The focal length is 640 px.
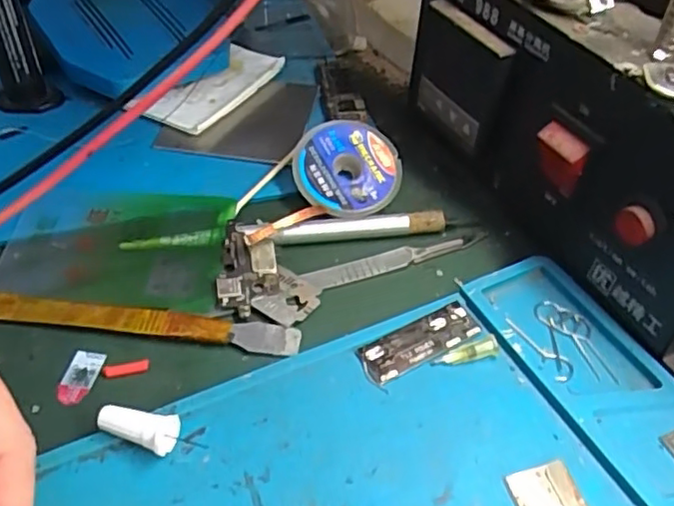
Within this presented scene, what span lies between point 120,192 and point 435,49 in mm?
142

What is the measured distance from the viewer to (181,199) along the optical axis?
26.0cm

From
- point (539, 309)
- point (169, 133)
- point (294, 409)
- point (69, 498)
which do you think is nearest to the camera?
point (69, 498)

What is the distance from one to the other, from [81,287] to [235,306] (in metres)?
0.058

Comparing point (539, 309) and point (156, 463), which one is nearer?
point (156, 463)

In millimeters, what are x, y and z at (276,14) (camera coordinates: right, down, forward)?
(-35, -137, 366)

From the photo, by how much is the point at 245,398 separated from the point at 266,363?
15mm

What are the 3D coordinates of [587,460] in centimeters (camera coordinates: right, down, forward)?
(7.6, 6.3, 19.3)

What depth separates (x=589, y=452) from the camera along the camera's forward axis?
195mm

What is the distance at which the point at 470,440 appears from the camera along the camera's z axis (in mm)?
196

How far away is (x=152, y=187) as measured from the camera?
269 mm

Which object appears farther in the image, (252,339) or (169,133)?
(169,133)

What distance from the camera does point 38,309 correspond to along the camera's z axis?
0.228 meters

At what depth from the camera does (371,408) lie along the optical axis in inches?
8.00

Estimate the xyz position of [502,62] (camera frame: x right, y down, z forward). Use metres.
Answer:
(0.058, -0.067, 0.225)

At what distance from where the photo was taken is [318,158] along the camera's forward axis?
269 millimetres

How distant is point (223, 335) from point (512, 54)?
5.54 inches

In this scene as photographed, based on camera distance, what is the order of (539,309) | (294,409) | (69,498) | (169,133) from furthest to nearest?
1. (169,133)
2. (539,309)
3. (294,409)
4. (69,498)

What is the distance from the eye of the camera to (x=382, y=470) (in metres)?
0.189

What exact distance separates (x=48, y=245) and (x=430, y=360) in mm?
154

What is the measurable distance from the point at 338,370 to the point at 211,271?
6.3 cm

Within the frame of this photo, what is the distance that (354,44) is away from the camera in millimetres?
358

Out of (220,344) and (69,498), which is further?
(220,344)
